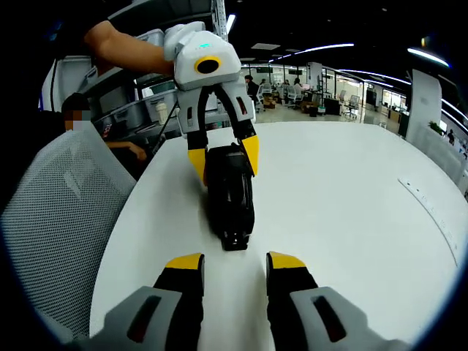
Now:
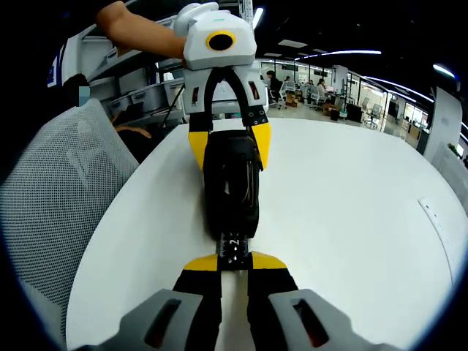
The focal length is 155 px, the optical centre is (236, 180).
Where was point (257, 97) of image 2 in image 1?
[244, 112]
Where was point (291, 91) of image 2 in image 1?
[268, 93]
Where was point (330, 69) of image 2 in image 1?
[305, 67]
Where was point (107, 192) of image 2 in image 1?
[108, 208]
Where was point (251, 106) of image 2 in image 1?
[240, 121]
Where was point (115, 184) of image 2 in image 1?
[115, 200]
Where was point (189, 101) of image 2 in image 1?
[185, 121]
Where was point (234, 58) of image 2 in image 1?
[221, 77]
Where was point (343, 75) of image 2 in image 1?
[317, 71]
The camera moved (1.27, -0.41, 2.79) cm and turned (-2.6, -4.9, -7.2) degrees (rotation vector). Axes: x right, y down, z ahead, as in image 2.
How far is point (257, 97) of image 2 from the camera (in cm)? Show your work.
Same point in image 1: (244, 112)
Lens distortion: too large to triangulate
Depth by eye ≈ 15.3 cm
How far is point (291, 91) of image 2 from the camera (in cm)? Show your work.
Same point in image 1: (268, 93)
Lens distortion: too large to triangulate
Depth by eye ≈ 448.2 cm
